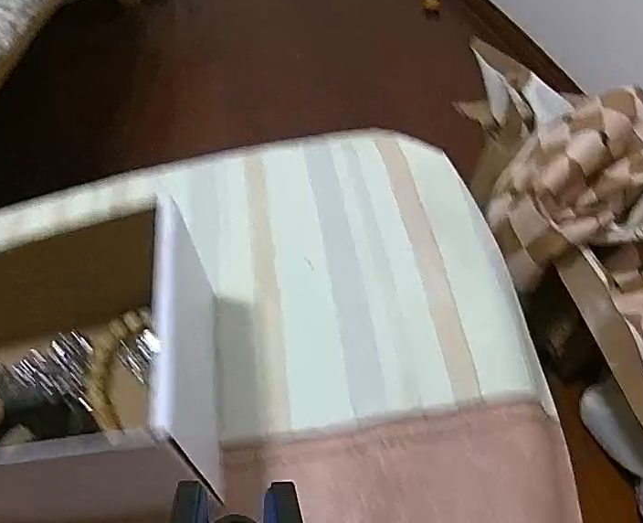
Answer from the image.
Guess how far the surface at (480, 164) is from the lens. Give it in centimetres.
78.2 centimetres

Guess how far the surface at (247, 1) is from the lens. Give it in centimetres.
179.1 centimetres

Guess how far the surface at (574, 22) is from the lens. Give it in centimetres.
99.3 centimetres

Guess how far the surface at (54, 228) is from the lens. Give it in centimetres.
24.7 centimetres

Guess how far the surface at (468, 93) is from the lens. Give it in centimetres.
122.9 centimetres

